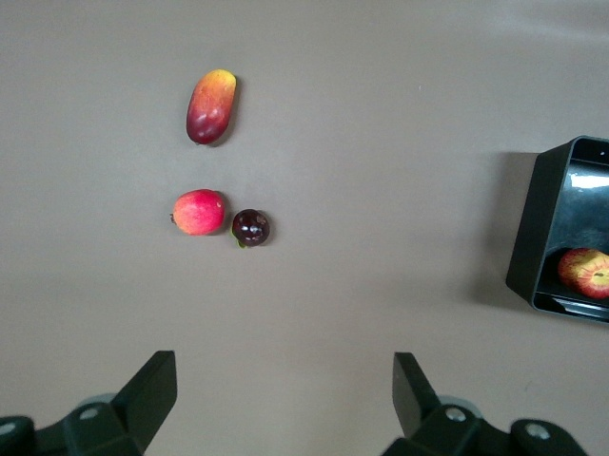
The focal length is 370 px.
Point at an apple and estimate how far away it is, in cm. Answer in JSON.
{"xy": [582, 266], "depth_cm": 53.1}
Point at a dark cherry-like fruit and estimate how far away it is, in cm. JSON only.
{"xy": [250, 223], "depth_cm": 58.0}
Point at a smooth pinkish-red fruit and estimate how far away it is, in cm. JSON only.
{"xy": [197, 216], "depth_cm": 56.8}
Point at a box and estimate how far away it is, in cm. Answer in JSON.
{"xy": [565, 214], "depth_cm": 58.2}
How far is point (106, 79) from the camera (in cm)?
62.7
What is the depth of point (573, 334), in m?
0.602
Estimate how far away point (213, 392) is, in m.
0.667
